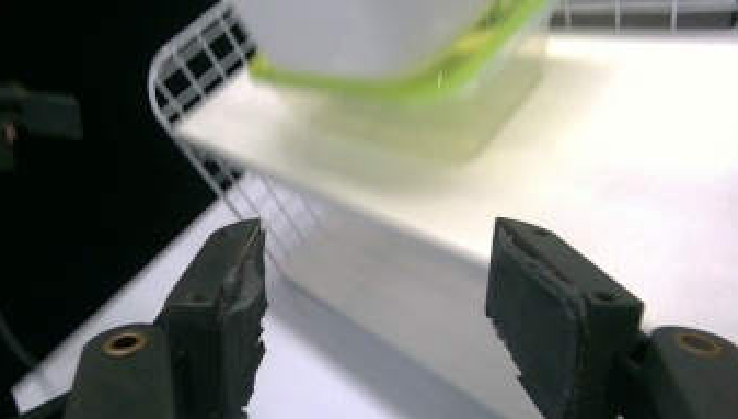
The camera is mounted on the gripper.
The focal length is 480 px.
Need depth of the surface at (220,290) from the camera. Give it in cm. 7.3 cm
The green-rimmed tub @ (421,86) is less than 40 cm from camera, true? yes
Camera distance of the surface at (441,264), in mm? 430 mm
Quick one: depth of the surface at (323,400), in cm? 39.6 cm
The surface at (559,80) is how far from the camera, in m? 0.244 m
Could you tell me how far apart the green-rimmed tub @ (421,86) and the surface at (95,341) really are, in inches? 6.2 in
